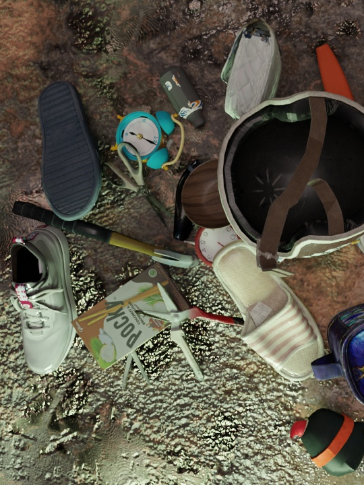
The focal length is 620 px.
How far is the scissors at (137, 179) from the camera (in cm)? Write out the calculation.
Edge pixels: (116, 145), (167, 227)
Physical span across the view ≈ 16.6 cm
Span in pixels = √((167 − 116)² + (227 − 145)²) = 97 px
Depth = focal length × physical span / span in pixels = 620 × 16.6 / 97 = 106.1 cm
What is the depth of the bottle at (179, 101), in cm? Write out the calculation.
Edge pixels: (168, 69), (201, 127)
Physical span across the view ≈ 11.3 cm
Span in pixels = √((201 − 168)² + (127 − 69)²) = 67 px
Depth = focal length × physical span / span in pixels = 620 × 11.3 / 67 = 104.6 cm
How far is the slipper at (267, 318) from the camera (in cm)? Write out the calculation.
Edge pixels: (223, 247), (311, 377)
Physical span across the view ≈ 25.6 cm
Span in pixels = √((311 − 223)² + (377 − 247)²) = 157 px
Depth = focal length × physical span / span in pixels = 620 × 25.6 / 157 = 101.1 cm
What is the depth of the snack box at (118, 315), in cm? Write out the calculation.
Edge pixels: (86, 347), (175, 284)
Physical span across the view ≈ 18.8 cm
Span in pixels = √((175 − 86)² + (347 − 284)²) = 109 px
Depth = focal length × physical span / span in pixels = 620 × 18.8 / 109 = 106.9 cm
